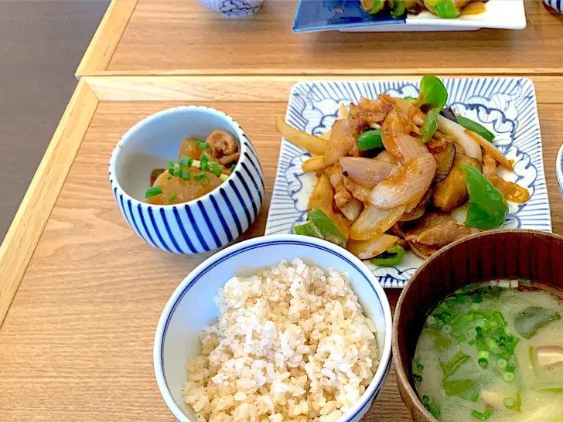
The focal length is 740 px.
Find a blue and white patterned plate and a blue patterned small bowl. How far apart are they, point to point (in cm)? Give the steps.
Blue and white patterned plate: at (464, 99), depth ≈ 50.9 cm
Blue patterned small bowl: at (205, 309), depth ≈ 40.0 cm
Gap in the image plane ≈ 20.8 cm
Depth gap = 50.9 − 40.0 = 10.9 cm
Distance = √(gap in the image plane² + depth gap²) = √(20.8² + 10.9²) = 23.5 cm
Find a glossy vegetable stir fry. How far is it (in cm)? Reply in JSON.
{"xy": [402, 177], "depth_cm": 43.9}
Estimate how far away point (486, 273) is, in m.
0.382
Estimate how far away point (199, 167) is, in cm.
44.6
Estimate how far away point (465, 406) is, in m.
0.350
